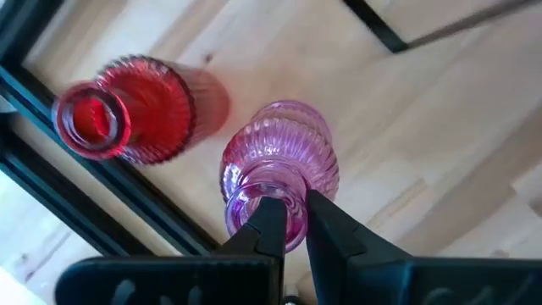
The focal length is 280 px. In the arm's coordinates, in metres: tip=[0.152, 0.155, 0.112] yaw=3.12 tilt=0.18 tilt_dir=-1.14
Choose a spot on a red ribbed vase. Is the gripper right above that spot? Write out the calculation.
Red ribbed vase: at (127, 108)
Where the gripper would land: (298, 202)
Gap right in the picture ≈ -0.067 m
Gap up in the picture ≈ 0.038 m
Picture right, in the arm's axes = (cos(yaw), sin(yaw)) = (cos(3.12), sin(3.12)) = (-1.000, 0.022)
Picture up, in the arm's axes = (-sin(yaw), cos(yaw)) = (-0.022, -1.000)
Move = gap right * picture right + gap up * picture up = -0.067 * (-1.000, 0.022) + 0.038 * (-0.022, -1.000) = (0.066, -0.039) m
Goal = tip + move = (0.152, 0.155) + (0.066, -0.039) = (0.218, 0.116) m
Distance to move = sqrt(0.066^2 + (-0.039)^2) = 0.077 m
Lined up (within 0.02 m)? 0.077 >= 0.02, so no
